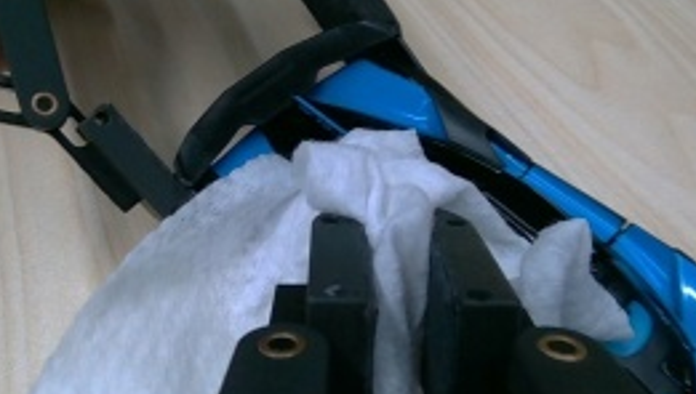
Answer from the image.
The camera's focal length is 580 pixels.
Input: From where the camera stands, is pixel (668, 195) or the bunched white wipe located at (206, 278) closer?
Output: The bunched white wipe located at (206, 278).
Input: Depth of pixel (289, 214) from the viewer (cm)?
Output: 9.8 cm.
Input: What's the straight distance from the bunched white wipe located at (206, 278) over to pixel (668, 195) (cm)?
Output: 12.6 cm.
Input: Could you estimate how far pixel (502, 123) is from the camera (cm)?
Output: 17.5 cm.
Input: Distance of pixel (561, 248) from the lens (cm)?
Output: 9.7 cm.
